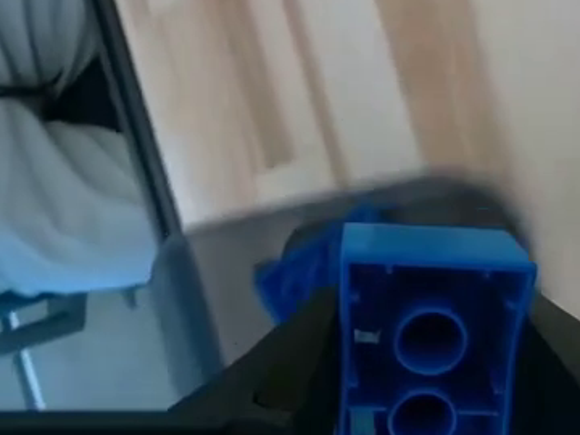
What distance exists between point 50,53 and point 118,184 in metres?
0.20

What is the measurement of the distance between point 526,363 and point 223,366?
9.55 inches

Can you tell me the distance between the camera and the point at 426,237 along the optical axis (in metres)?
0.09

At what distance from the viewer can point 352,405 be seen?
0.09 metres

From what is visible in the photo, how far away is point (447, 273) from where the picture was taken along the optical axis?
3.28 inches

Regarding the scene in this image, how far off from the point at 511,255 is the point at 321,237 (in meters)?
0.15

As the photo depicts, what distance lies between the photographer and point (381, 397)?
0.09 metres

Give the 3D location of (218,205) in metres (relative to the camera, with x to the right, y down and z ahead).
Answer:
(-0.037, -0.006, 0.284)

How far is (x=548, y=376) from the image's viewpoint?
0.07 meters

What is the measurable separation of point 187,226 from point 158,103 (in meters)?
0.07

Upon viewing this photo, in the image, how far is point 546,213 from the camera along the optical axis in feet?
0.66

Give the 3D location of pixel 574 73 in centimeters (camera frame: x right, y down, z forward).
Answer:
(11.0, -5.6, 19.0)

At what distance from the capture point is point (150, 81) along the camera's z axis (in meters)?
0.29

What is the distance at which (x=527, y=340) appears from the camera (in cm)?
7.6

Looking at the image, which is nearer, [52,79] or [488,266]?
[488,266]

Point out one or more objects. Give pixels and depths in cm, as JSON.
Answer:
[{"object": "blue block", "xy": [432, 348], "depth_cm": 8.5}]

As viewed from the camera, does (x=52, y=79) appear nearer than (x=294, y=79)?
No

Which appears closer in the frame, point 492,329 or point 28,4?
point 492,329
